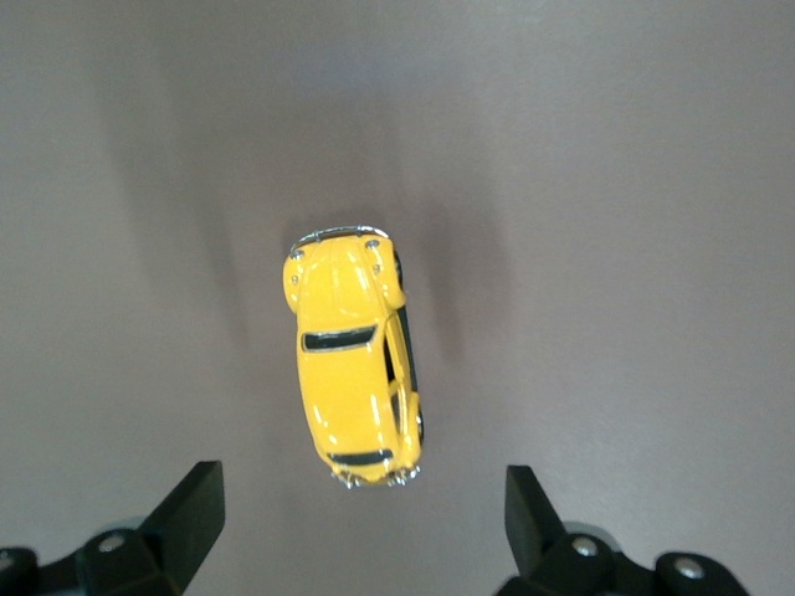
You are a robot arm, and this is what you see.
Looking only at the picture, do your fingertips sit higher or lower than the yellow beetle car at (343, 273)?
The fingertips are lower in the picture.
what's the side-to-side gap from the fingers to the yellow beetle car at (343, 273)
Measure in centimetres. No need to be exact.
Should be 1 centimetre left.
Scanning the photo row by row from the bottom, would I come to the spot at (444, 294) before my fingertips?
No.
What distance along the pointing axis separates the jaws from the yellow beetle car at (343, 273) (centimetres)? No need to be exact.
Roughly 3 centimetres.
